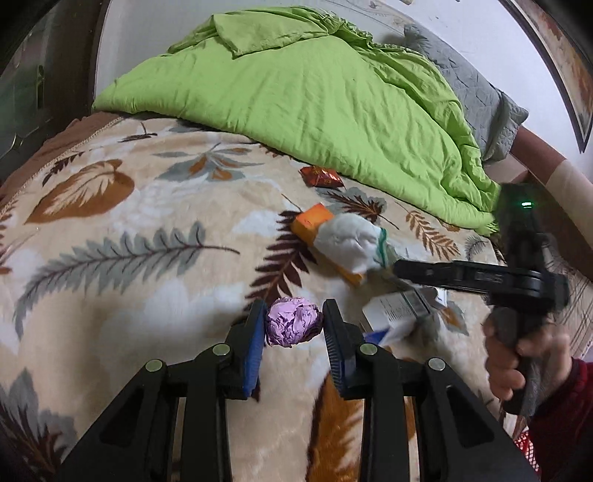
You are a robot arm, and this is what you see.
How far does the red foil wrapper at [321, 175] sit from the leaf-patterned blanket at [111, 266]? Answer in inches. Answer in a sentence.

The vector from the leaf-patterned blanket at [111, 266] to the red foil wrapper at [321, 175] has a length of 12.6 inches.

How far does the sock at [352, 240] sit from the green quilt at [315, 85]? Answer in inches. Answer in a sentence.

The vector from the green quilt at [315, 85] to the sock at [352, 240] has a length of 15.4 inches.

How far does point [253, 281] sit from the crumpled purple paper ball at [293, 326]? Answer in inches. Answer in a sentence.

The vector from the crumpled purple paper ball at [293, 326] to point [253, 281] has a length of 4.1 inches.

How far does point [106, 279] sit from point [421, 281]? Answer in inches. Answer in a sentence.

The vector from point [421, 281] to point [106, 279] has a length of 10.9 inches.

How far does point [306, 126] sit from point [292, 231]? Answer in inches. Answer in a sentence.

The vector from point [292, 231] to point [306, 126] has a length of 10.0 inches.

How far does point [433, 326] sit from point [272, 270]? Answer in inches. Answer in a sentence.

The vector from point [272, 270] to point [433, 326] has a length of 8.3 inches.

